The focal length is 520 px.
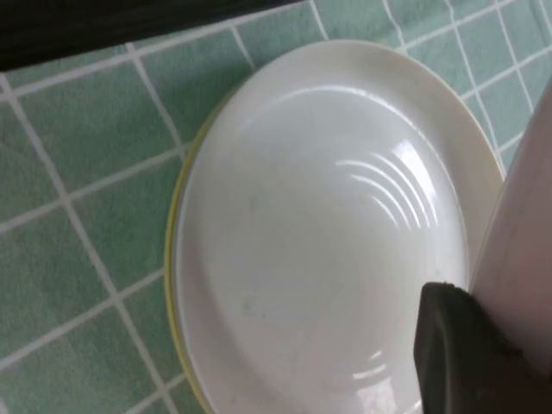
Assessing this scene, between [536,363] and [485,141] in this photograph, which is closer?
[536,363]

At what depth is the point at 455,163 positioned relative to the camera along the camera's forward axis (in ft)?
0.901

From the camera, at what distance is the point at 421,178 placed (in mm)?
269

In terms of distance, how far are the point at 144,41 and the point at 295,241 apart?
0.102 m

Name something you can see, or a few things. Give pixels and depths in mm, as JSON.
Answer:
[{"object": "white plate", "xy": [319, 258], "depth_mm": 234}]

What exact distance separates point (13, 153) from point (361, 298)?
157 millimetres

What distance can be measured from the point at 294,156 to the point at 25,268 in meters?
0.117

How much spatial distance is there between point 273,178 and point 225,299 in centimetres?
5.6

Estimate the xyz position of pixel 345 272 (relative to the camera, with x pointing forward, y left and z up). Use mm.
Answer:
(240, -34, -27)

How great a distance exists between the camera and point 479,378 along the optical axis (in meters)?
0.075

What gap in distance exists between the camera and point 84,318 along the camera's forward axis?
18.4 centimetres

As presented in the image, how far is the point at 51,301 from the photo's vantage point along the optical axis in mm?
179

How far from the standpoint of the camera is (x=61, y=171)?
18.6 centimetres

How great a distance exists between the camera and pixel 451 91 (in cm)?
26.0

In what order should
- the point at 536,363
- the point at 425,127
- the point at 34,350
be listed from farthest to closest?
the point at 425,127 > the point at 34,350 > the point at 536,363

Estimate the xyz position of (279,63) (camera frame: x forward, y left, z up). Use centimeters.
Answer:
(21.6, -0.3, 6.2)

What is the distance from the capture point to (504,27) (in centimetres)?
32.1

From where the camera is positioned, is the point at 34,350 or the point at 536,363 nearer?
the point at 536,363
